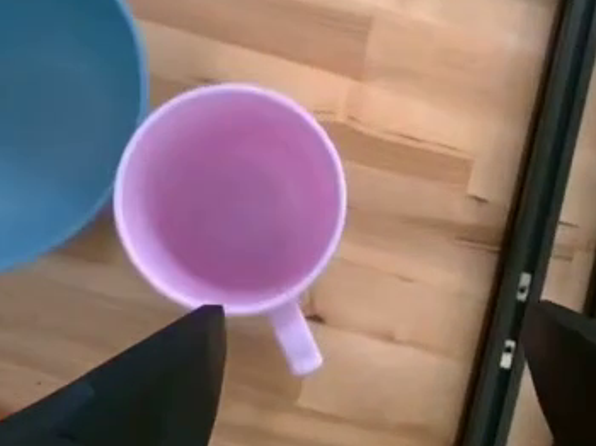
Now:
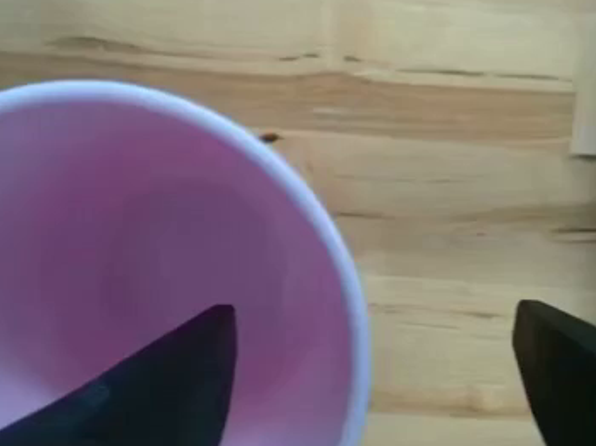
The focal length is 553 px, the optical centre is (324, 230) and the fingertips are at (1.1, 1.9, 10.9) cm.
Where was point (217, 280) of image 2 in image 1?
[255, 219]
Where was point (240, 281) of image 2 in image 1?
[270, 225]
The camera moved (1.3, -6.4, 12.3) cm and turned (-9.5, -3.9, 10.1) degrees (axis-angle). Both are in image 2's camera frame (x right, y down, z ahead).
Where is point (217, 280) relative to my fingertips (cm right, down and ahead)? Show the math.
In image 1: (255, 219)
Lens distortion: small
With the camera's turn undone = (255, 219) rotated by (9.5, 3.9, -10.1) degrees = (283, 136)
Parallax in y = 136 - 280 = -144 px
Pixels from centre = 136 - 230 = -94 px
Depth = (focal length * move down - pixels from centre * move ahead) / parallax = (553 * (-6.4) - (-94) * 12.3) / (-144) = (-3539.2 - (-1156.2)) / (-144) = -2383 / (-144) = 16.5 cm
Right of the camera = (x - centre x) * depth / focal length = (217 - 324) * 16.5 / 553 = -3.2 cm
Down from the camera = (y - centre y) * depth / focal length = (280 - 230) * 16.5 / 553 = 1.5 cm
From the fingertips = (right, down, depth) - fingertips = (-3.2, 1.5, 16.5) - (1.1, 1.9, 10.9) = (-4.3, -0.4, 5.6) cm
Between the fingers? no
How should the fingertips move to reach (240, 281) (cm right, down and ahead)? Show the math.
In image 1: (270, 225)
Lens distortion: small
With the camera's turn undone = (270, 225) rotated by (9.5, 3.9, -10.1) degrees = (299, 139)
Parallax in y = 139 - 281 = -142 px
Pixels from centre = 139 - 230 = -91 px
Depth = (focal length * move down - pixels from centre * move ahead) / parallax = (553 * (-6.4) - (-91) * 12.3) / (-142) = (-3539.2 - (-1119.3)) / (-142) = -2419.9 / (-142) = 17.0 cm
Right of the camera = (x - centre x) * depth / focal length = (240 - 324) * 17.0 / 553 = -2.6 cm
Down from the camera = (y - centre y) * depth / focal length = (281 - 230) * 17.0 / 553 = 1.6 cm
From the fingertips = (right, down, depth) - fingertips = (-2.6, 1.6, 17.0) - (1.1, 1.9, 10.9) = (-3.7, -0.3, 6.1) cm
Between the fingers? no
